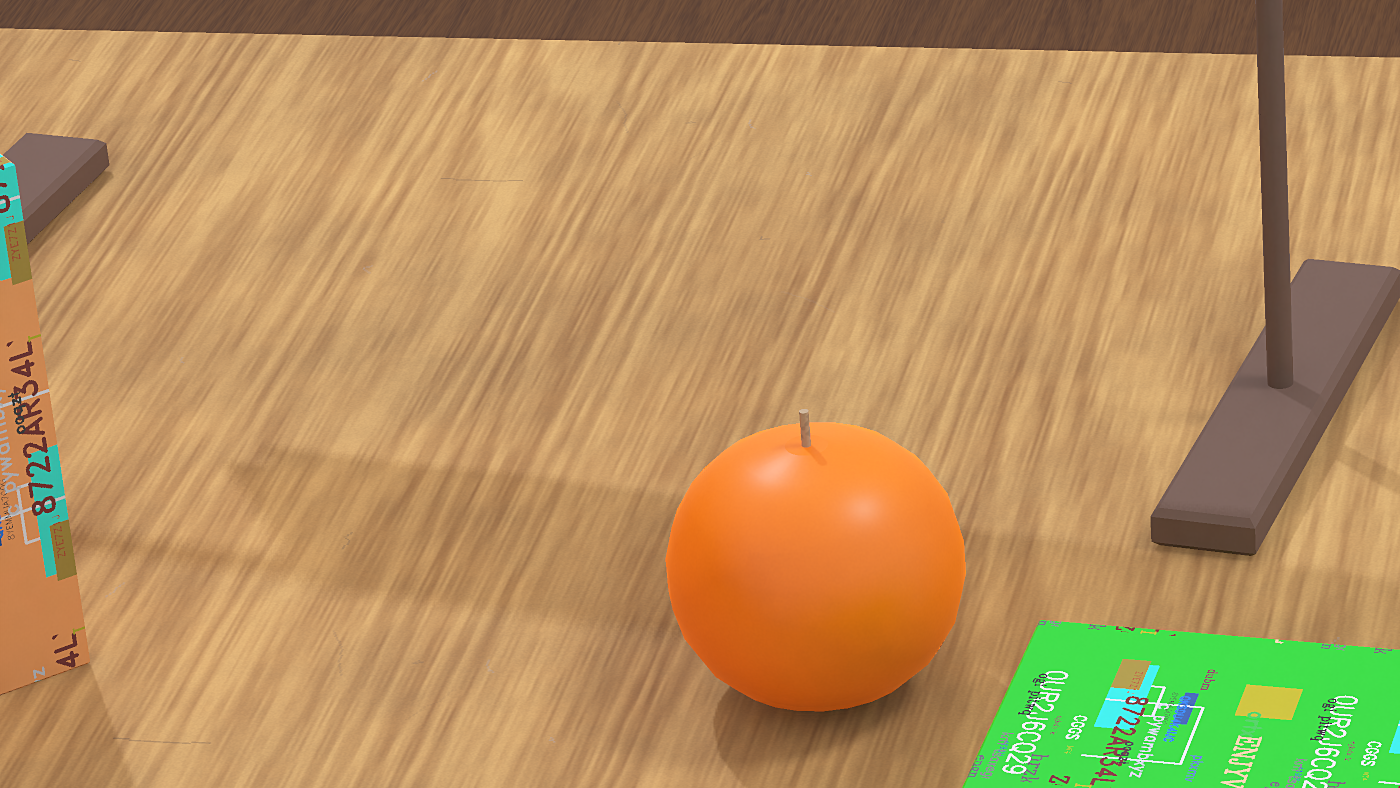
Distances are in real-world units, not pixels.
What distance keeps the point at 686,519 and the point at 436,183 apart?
35.1 cm

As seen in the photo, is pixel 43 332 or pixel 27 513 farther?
pixel 43 332

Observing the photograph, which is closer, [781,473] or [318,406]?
[781,473]

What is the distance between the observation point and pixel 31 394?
56.98 inches

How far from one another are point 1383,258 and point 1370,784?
0.384 m

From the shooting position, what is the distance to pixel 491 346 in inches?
64.57

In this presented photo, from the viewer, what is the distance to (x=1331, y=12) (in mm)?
3893

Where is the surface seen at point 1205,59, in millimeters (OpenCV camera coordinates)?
(167, -110, 1783)

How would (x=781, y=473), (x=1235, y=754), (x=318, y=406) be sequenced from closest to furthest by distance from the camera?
1. (x=1235, y=754)
2. (x=781, y=473)
3. (x=318, y=406)

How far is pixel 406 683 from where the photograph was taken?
146.8 cm

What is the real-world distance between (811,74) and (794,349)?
0.646 feet

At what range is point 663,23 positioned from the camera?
3967mm

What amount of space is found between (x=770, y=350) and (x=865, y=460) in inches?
8.49

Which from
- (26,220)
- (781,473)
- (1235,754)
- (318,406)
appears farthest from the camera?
(26,220)

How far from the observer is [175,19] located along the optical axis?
4043 mm

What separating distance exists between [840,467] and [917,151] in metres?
0.346

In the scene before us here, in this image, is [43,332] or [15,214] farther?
[43,332]

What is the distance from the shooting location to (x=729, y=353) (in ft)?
5.328

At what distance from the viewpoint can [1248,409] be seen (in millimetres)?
1543

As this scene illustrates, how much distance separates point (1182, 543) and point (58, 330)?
1.248 feet

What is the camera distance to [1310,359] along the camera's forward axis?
5.140 ft

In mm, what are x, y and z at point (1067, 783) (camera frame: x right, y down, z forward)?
(88, 94, 1300)

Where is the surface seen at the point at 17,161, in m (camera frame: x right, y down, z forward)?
(-0.222, -0.076, 1.756)
